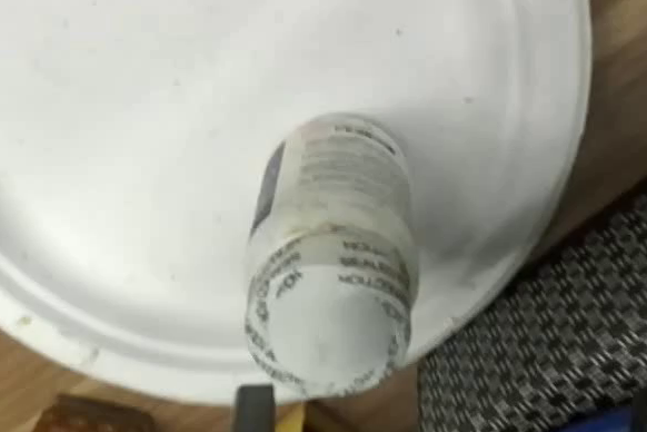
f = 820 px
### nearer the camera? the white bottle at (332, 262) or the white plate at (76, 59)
That would be the white bottle.

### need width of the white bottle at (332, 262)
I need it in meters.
Roughly 0.041 meters.

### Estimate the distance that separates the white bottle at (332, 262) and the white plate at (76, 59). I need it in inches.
Straight line: 4.5 inches.

